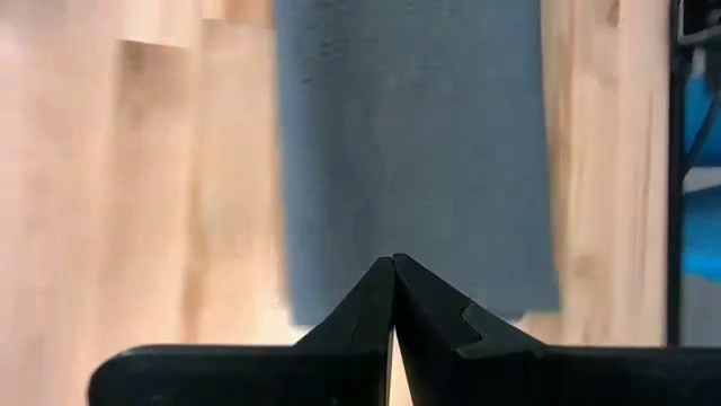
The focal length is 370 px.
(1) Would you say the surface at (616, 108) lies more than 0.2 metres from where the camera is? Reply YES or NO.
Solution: YES
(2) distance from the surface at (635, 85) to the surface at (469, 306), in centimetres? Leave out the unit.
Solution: 32.1
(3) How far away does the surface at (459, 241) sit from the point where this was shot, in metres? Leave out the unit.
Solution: 0.251
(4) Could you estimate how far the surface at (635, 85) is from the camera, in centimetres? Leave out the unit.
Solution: 29.2
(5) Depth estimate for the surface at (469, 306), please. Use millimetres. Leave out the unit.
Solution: 71
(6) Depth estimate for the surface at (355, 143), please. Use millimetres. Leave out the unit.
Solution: 234
